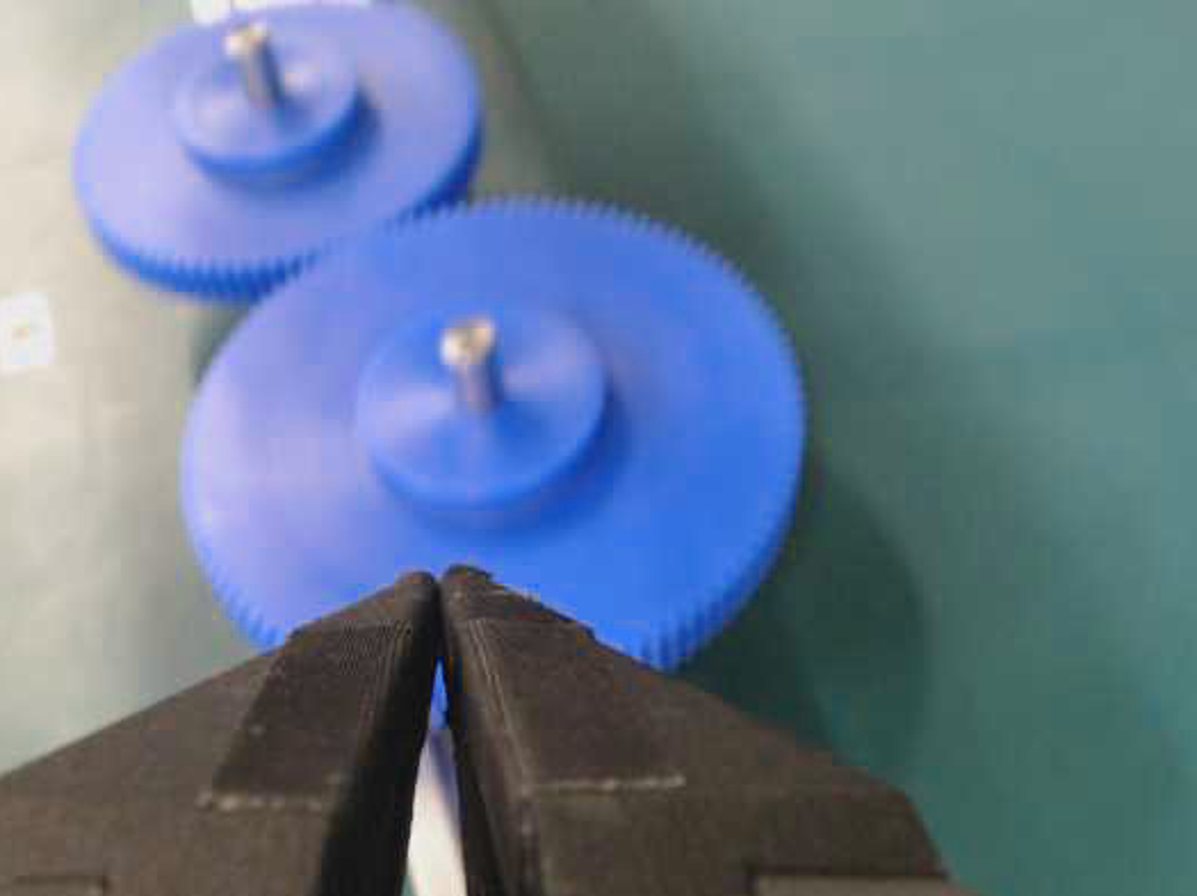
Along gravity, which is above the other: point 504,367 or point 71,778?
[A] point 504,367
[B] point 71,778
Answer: B
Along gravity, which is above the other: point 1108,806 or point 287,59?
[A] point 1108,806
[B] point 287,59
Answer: B
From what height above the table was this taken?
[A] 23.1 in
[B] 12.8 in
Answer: B
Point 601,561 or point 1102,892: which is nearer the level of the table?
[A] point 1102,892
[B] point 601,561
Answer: A
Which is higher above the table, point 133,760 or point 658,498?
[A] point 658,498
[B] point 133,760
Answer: B
